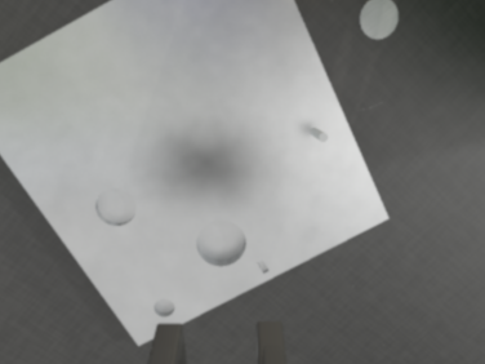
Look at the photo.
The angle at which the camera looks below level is 75 deg.
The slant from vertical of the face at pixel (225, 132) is 90 deg.
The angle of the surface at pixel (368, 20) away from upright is 89 deg.
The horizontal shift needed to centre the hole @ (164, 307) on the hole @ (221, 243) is 0.06 meters.
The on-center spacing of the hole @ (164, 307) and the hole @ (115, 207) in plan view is 0.08 meters.
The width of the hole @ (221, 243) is 0.03 meters.
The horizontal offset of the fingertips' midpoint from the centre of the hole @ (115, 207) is 0.06 meters.
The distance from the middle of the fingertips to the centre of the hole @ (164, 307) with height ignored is 0.08 meters.
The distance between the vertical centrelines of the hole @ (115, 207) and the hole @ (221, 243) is 0.07 meters.
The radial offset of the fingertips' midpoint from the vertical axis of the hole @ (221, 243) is 0.02 meters.
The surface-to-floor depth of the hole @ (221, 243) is 0.01 meters.
